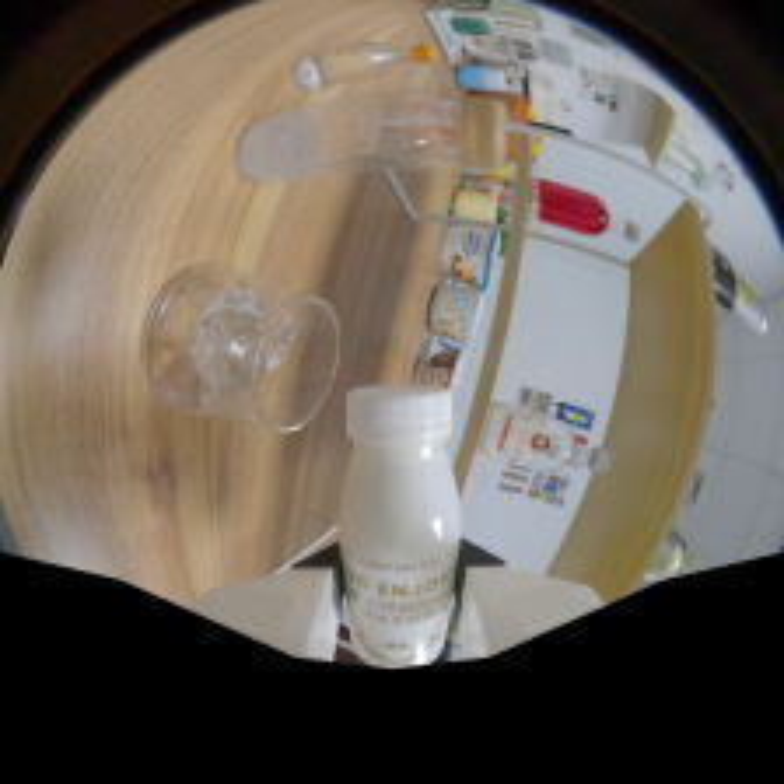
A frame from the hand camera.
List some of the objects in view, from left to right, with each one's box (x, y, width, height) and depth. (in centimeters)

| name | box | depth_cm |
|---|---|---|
| clear glass cup | [144, 266, 196, 168] | 11.1 |
| wooden shelf | [455, 136, 77, 354] | 16.2 |
| clear plastic bottle | [480, 402, 129, 70] | 18.0 |
| red bottle | [532, 178, 108, 64] | 16.9 |

